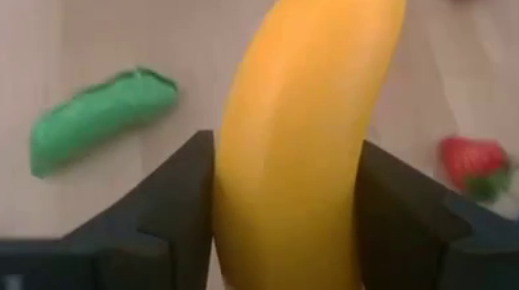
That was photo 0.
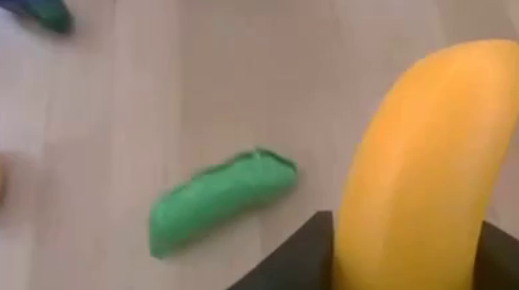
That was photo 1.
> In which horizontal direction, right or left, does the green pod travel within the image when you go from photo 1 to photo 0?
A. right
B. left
B
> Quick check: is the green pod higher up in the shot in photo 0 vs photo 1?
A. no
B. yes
B
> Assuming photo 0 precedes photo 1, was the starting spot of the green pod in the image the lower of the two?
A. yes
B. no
B
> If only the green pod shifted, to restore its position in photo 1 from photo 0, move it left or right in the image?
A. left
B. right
B
